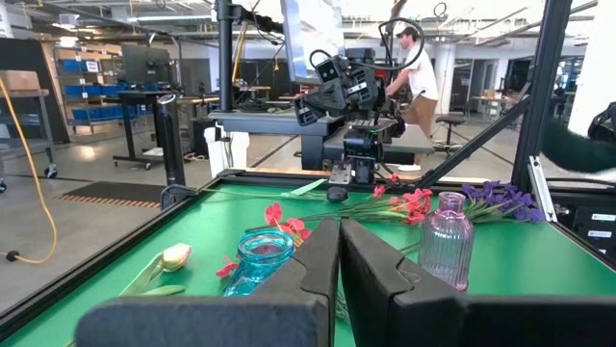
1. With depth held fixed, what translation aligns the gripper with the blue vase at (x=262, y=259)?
Adjust 5.0 cm to the left and 9.4 cm down.
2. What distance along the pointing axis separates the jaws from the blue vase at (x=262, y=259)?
11.7 cm.
